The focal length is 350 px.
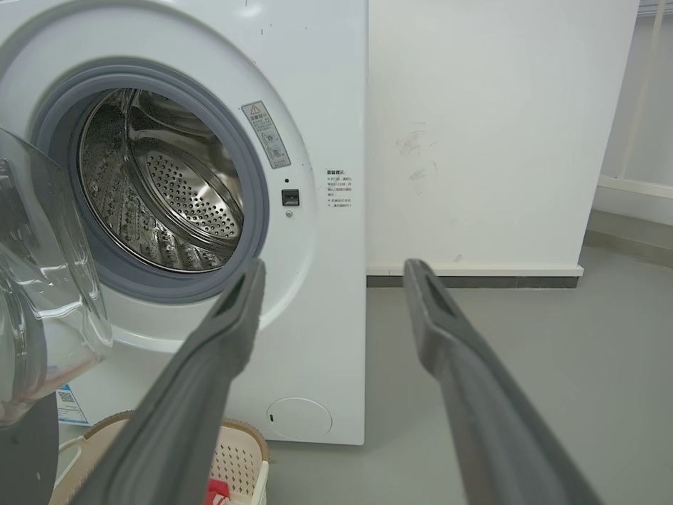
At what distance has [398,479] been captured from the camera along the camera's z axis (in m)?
0.61

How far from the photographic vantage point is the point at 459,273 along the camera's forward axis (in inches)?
44.24

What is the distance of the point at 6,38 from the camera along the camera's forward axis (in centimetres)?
38.4

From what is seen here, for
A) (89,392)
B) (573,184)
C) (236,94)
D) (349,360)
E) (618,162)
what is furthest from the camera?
(618,162)

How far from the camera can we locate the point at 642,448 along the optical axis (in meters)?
0.64

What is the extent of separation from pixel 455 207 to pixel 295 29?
0.80 m

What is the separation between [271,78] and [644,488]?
85.4 cm

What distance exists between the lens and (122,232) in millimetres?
674

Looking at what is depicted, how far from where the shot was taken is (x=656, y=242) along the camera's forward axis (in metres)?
1.32

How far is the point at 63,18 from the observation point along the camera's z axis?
1.252 feet

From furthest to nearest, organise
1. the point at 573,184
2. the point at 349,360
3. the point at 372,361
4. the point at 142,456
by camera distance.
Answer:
the point at 573,184 > the point at 372,361 > the point at 349,360 > the point at 142,456

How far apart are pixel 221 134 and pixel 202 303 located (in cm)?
26.0

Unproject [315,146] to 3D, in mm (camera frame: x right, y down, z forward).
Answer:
(-25, -125, 411)

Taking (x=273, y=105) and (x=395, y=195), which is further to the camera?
(x=395, y=195)

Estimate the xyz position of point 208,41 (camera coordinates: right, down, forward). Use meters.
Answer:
(-0.143, -0.236, 0.383)

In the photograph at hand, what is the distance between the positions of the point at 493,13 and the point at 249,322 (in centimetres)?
104.0

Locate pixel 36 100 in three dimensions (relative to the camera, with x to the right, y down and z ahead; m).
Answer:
(-0.390, -0.197, 0.431)

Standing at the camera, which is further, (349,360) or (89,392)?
(89,392)

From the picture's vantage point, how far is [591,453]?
63.5cm

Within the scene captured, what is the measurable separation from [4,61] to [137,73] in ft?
0.59

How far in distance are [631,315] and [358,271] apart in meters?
0.97

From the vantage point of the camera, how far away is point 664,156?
4.293ft

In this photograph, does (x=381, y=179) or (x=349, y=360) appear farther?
(x=381, y=179)
